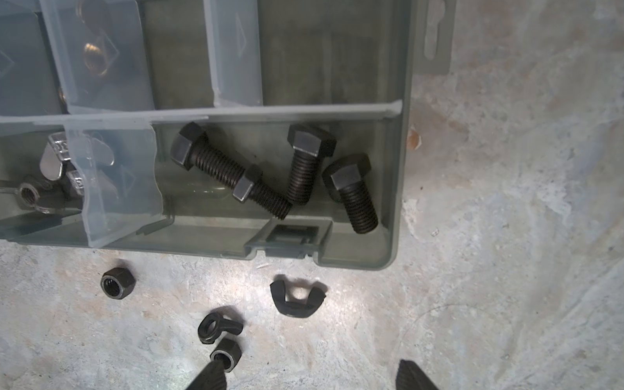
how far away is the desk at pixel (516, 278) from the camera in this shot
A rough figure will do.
About 16 centimeters.
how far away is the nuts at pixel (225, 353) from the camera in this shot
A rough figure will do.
About 19 centimeters.
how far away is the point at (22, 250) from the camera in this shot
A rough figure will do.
About 23 centimeters.
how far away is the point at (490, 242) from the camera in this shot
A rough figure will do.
About 16 centimeters.
